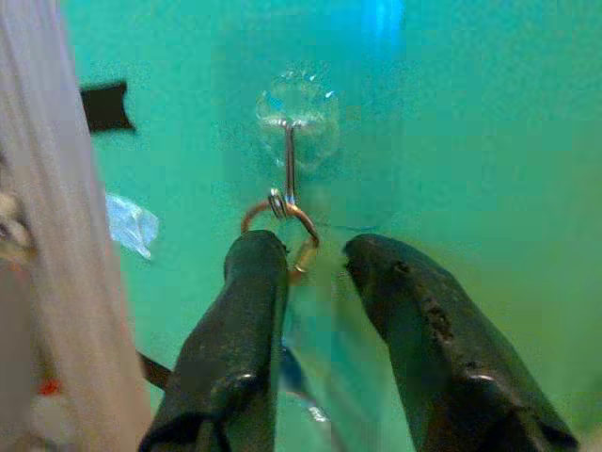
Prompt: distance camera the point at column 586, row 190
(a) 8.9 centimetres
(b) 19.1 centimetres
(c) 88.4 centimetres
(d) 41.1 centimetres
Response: (a)

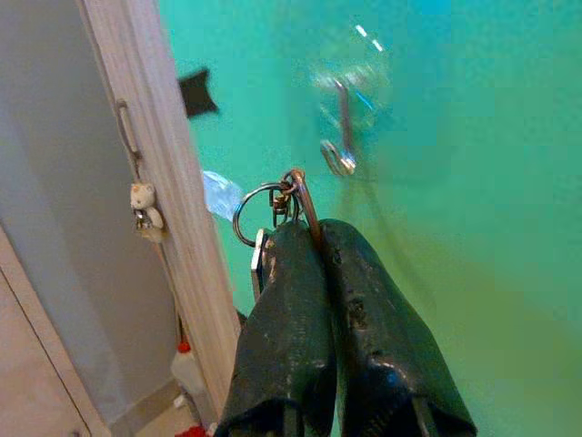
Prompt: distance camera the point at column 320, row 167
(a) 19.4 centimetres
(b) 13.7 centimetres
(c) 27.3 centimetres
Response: (b)

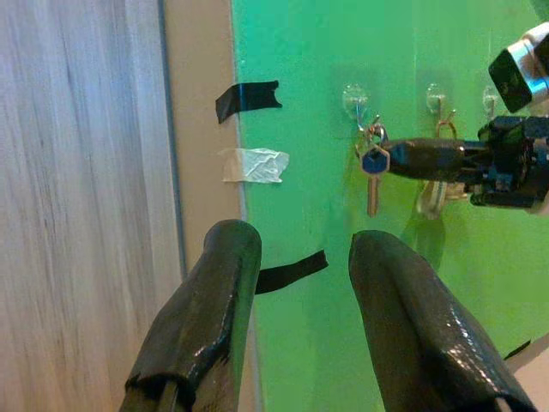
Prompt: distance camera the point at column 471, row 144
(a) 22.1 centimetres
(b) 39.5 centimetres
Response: (a)

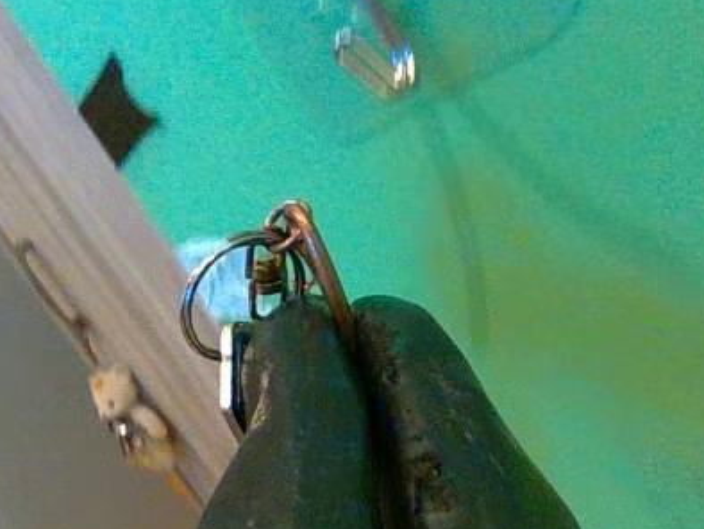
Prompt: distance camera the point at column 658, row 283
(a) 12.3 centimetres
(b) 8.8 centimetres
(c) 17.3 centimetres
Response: (a)

